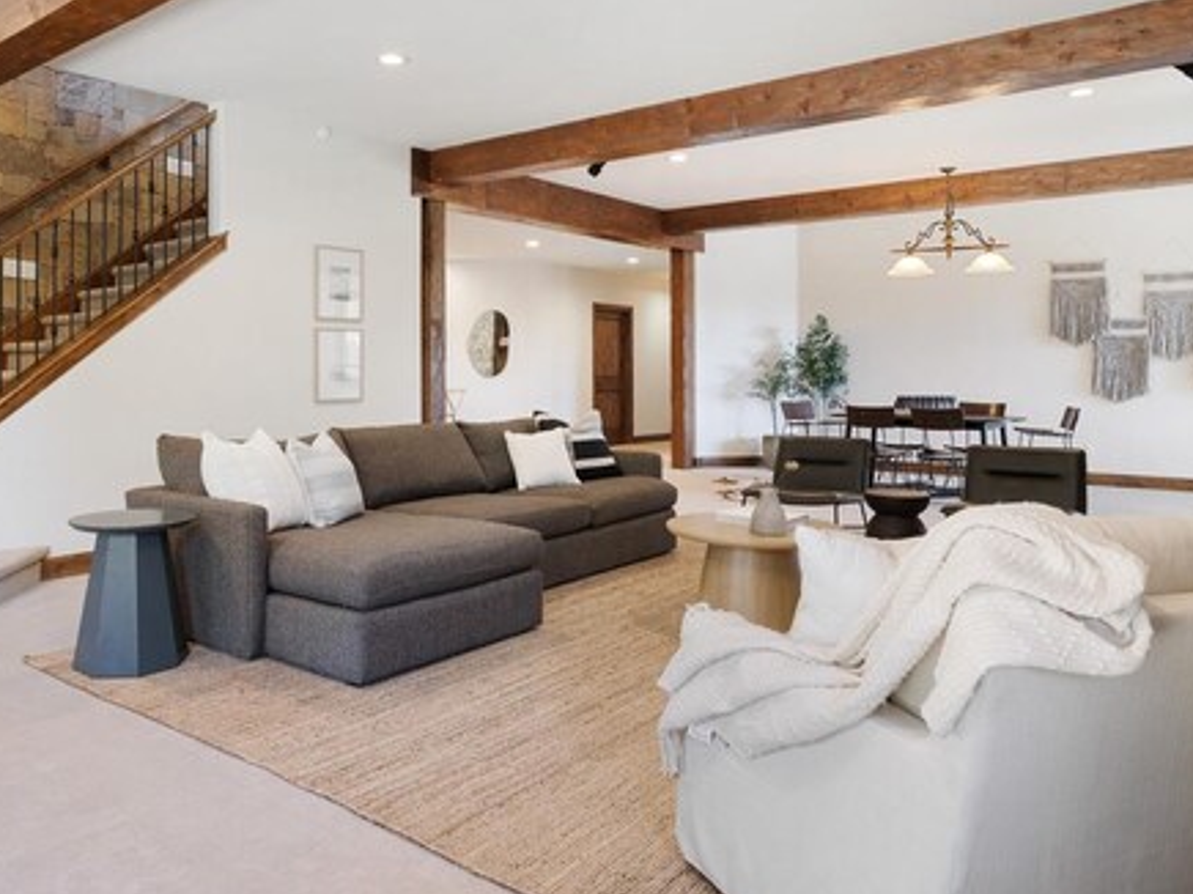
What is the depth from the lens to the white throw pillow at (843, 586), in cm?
186.6
